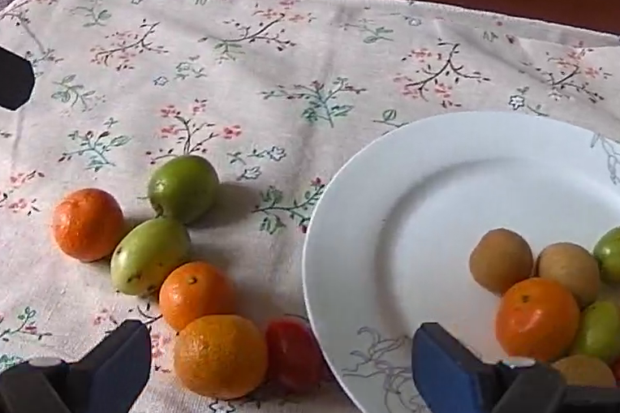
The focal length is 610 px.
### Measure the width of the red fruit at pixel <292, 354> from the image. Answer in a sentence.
Side to side, the width of the red fruit at pixel <292, 354> is about 1.9 centimetres.

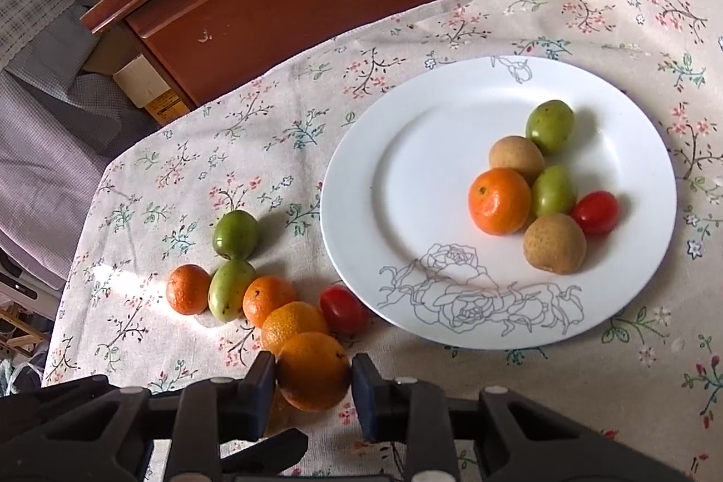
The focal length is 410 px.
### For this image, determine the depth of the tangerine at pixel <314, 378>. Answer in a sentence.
The distance between the lens and the tangerine at pixel <314, 378> is 13.7 centimetres.

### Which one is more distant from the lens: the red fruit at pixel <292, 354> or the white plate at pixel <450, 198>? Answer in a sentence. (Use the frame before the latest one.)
In terms of distance to the camera, between the red fruit at pixel <292, 354> and the white plate at pixel <450, 198> the larger belongs to the white plate.

